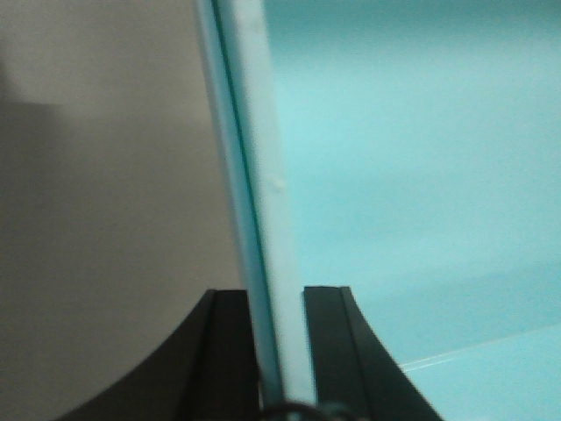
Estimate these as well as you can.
closest to lens, the spot at pixel (x=358, y=105) or the spot at pixel (x=230, y=374) = The spot at pixel (x=230, y=374)
closer to camera (the spot at pixel (x=379, y=317) vs the spot at pixel (x=416, y=398)) = The spot at pixel (x=416, y=398)
camera depth of the pale blue bin at (x=421, y=175) = 20.9 centimetres
distance the pale blue bin at (x=421, y=175) to the spot at pixel (x=400, y=164) = 1.2 centimetres
